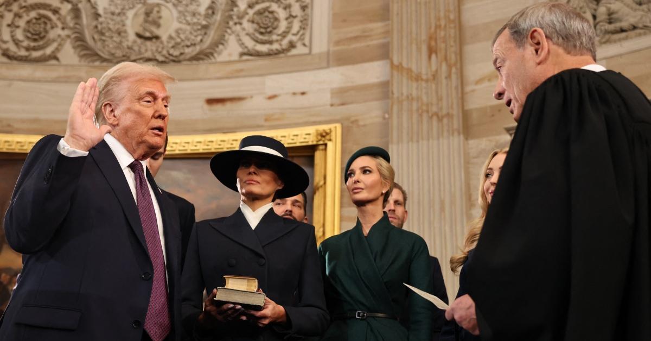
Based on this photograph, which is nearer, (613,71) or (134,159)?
(613,71)

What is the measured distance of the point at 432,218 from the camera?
6148 mm

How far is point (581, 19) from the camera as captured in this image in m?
2.38

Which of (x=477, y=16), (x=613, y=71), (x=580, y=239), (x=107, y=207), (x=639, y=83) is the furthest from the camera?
(x=477, y=16)

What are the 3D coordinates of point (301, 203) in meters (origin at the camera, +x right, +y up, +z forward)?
(-0.19, -0.27, 5.45)

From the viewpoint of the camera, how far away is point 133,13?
804 cm

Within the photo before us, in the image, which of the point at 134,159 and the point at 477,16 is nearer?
the point at 134,159

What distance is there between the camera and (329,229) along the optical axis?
6.54 metres

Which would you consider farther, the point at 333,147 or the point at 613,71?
the point at 333,147

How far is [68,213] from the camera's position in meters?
2.61

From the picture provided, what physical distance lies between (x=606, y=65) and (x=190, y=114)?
4.29 meters

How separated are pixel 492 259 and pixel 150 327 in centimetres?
144

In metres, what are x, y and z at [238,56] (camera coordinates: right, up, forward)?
(-0.98, 1.29, 7.73)

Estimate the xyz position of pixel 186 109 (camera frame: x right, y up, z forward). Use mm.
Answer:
(-1552, 675, 7582)

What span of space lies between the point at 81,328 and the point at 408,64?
492 centimetres

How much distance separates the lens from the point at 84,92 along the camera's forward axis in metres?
2.59

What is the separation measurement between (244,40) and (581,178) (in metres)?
6.29

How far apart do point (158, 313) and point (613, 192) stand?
1.78 m

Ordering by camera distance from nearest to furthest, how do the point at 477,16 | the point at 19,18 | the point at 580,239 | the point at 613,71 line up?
the point at 580,239 < the point at 613,71 < the point at 477,16 < the point at 19,18

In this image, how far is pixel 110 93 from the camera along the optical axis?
315 centimetres

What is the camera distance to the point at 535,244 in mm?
1880

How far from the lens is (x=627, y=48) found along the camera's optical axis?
19.0ft

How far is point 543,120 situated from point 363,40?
5.38 meters
